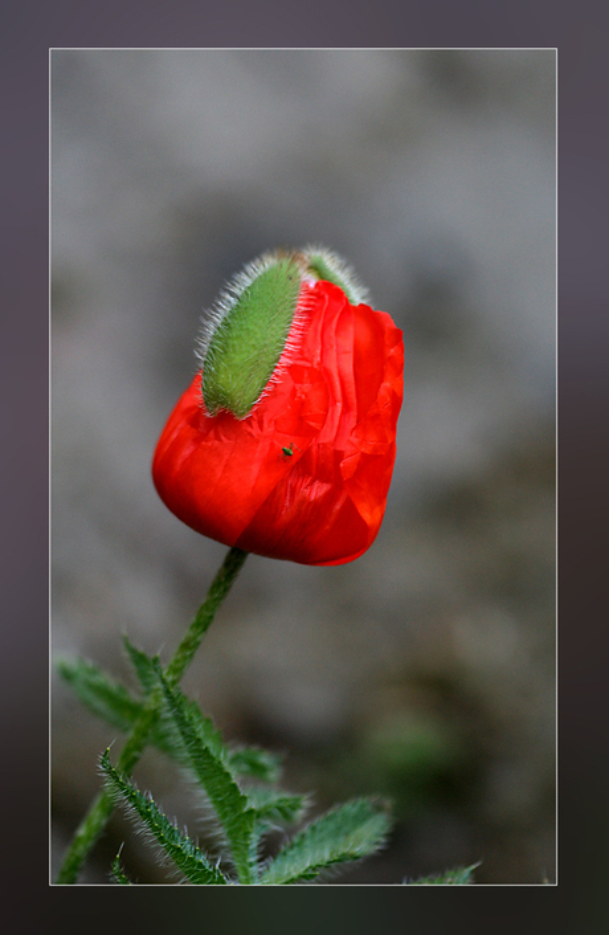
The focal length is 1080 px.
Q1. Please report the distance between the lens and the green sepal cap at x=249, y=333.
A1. Roughly 15.7 cm from the viewpoint.

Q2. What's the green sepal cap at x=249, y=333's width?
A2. 1.2 cm, roughly.

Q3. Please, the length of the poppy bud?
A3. close to 4.5 cm

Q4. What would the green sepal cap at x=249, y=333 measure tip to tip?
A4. That's around 2.6 cm.

